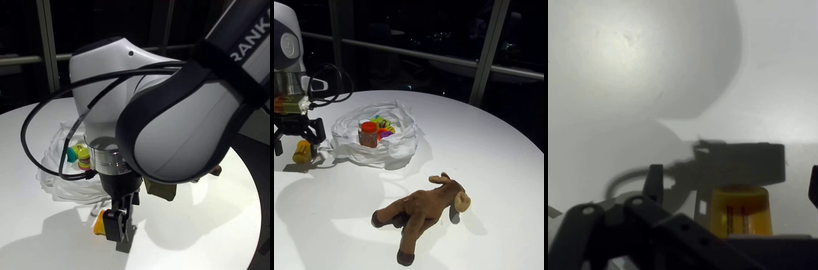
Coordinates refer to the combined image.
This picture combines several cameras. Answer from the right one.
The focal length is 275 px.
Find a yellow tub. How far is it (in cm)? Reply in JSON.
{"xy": [741, 211], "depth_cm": 16.9}
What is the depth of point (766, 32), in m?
0.195
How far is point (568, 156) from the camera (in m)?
0.213
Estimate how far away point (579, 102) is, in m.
0.207
